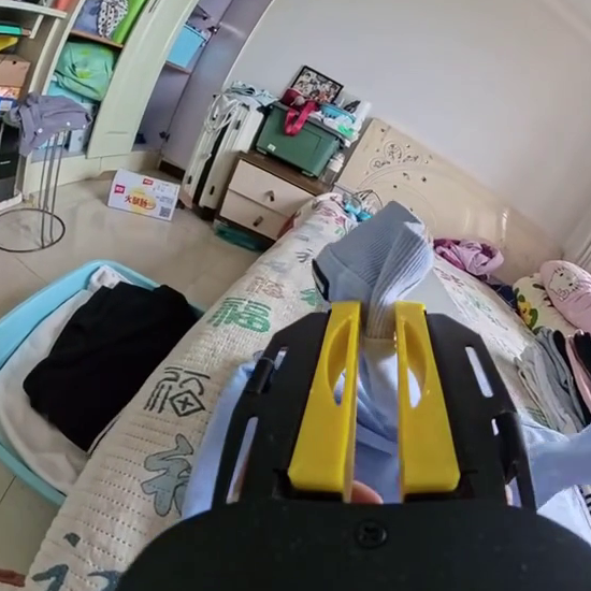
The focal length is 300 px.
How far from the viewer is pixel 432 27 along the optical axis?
141.9 cm

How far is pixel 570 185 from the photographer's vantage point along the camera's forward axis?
1547 mm

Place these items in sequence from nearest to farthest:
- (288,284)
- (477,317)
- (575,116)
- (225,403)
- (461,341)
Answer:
(461,341), (225,403), (288,284), (477,317), (575,116)

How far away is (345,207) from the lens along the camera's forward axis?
4.932 feet

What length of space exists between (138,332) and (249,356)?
305 millimetres

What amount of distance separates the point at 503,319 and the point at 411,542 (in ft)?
4.500

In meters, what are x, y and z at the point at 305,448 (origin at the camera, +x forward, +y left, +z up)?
(0.069, -0.001, -0.037)

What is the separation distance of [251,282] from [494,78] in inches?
87.13

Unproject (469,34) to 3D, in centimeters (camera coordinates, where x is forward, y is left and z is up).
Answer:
(136.5, -104.7, 184.1)

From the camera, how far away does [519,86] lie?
1401 mm

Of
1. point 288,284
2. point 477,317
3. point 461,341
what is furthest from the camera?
point 477,317

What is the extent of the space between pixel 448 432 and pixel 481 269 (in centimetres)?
194.9

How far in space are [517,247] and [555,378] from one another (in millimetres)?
1713

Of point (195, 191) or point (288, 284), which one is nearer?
point (288, 284)

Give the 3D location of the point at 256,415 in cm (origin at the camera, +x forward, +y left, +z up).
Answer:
(8.0, 1.2, -3.2)

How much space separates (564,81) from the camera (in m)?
1.247

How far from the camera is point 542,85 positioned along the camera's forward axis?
133.3 centimetres

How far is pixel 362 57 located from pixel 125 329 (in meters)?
2.106

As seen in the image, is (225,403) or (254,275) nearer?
(225,403)

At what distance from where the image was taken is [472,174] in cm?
176.0

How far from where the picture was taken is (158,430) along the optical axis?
24.7 cm

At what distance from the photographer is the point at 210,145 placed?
63.85 inches

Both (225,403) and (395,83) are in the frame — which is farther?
(395,83)
